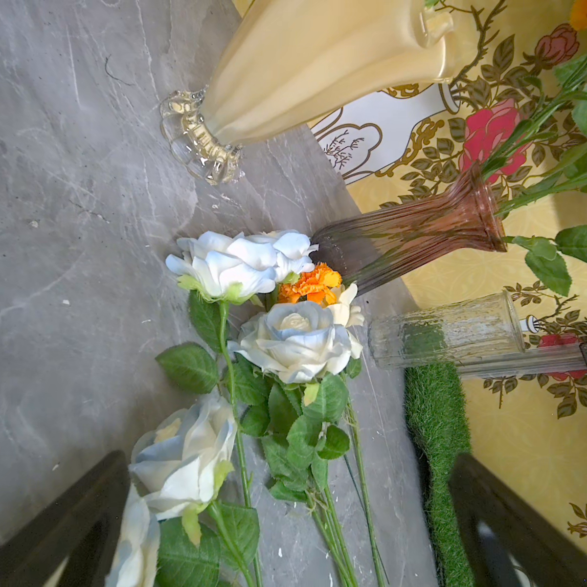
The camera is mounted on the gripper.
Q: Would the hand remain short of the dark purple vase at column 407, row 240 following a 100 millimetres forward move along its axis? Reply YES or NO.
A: YES.
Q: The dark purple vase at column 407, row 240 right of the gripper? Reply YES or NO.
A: YES.
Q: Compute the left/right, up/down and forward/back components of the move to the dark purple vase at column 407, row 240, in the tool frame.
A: Right: 145 millimetres, down: 42 millimetres, forward: 304 millimetres.
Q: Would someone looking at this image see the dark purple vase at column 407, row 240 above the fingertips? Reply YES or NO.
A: YES.
